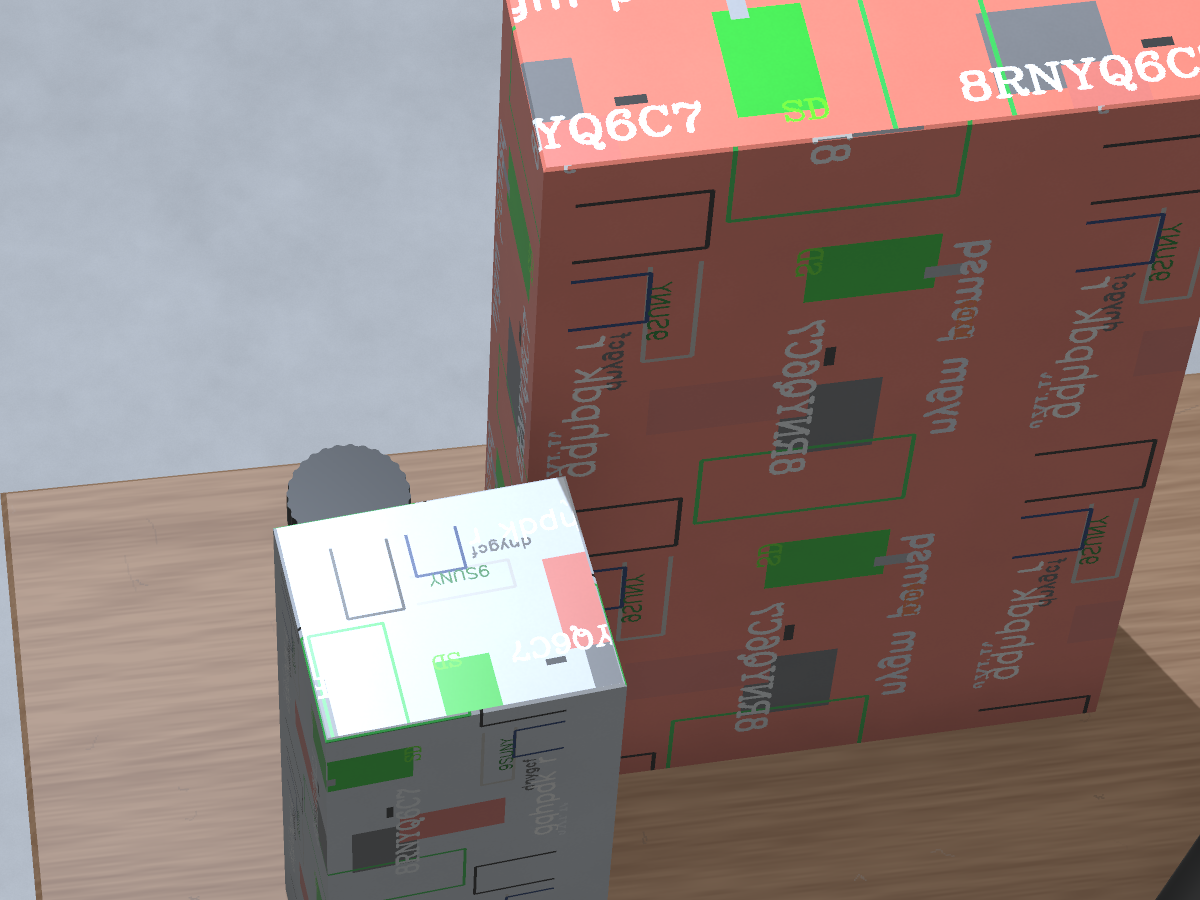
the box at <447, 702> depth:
1085 mm
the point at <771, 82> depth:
1070 mm
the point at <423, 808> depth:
1116 mm
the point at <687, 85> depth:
1068 mm
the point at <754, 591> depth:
1227 mm
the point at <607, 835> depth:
1153 mm
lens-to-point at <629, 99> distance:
1065 mm
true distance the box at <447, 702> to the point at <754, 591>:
167 mm
